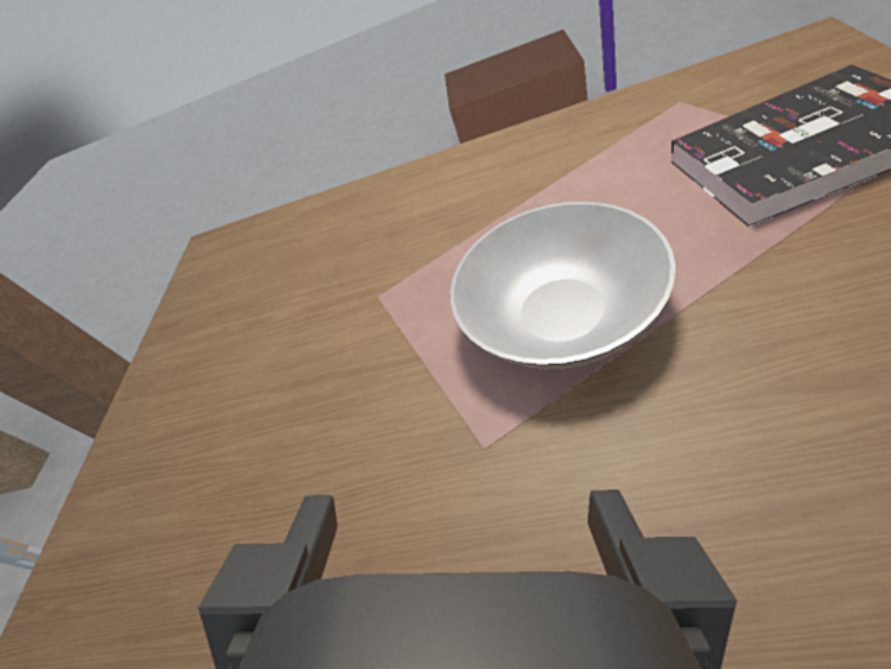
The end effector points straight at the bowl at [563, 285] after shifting one hundred one millimetres to the right and four millimetres up.
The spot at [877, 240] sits four hundred twenty millimetres from the gripper's fingertips.
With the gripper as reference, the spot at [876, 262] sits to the right.
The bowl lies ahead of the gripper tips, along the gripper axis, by three hundred two millimetres.
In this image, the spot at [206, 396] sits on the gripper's left.
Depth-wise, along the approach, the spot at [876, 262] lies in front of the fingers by two hundred thirty-three millimetres.
